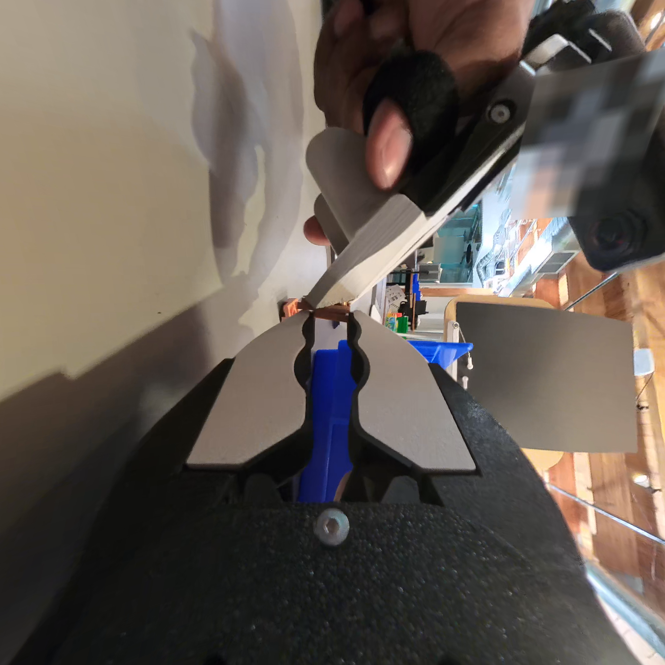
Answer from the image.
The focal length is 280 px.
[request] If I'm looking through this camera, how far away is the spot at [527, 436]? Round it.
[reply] It's roughly 22 inches from the lens.
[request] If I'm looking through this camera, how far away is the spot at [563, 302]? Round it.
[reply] It's roughly 181 inches from the lens.
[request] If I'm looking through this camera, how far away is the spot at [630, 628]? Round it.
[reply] It's roughly 96 inches from the lens.
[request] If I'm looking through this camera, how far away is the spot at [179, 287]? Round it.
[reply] It's roughly 4 inches from the lens.
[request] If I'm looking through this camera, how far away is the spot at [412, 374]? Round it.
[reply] It's roughly 4 inches from the lens.
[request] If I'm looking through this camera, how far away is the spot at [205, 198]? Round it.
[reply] It's roughly 5 inches from the lens.
